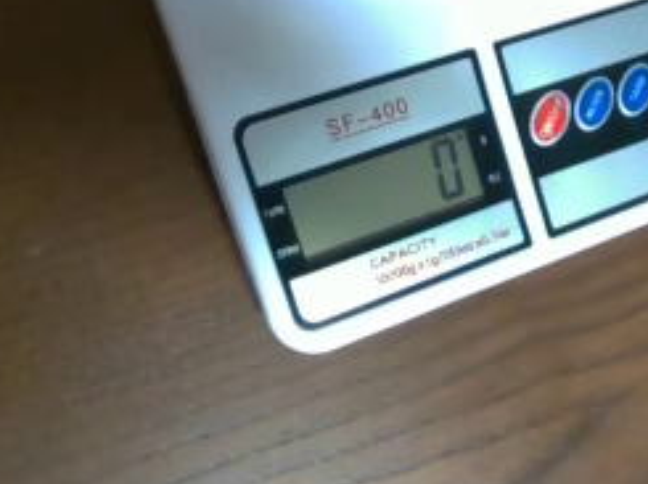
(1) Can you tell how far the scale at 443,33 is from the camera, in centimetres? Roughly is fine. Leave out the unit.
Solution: 23
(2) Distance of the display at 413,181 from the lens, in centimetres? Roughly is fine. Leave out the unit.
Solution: 22
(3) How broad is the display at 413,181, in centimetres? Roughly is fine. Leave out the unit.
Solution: 2
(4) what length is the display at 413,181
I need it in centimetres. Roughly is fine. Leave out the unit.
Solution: 5
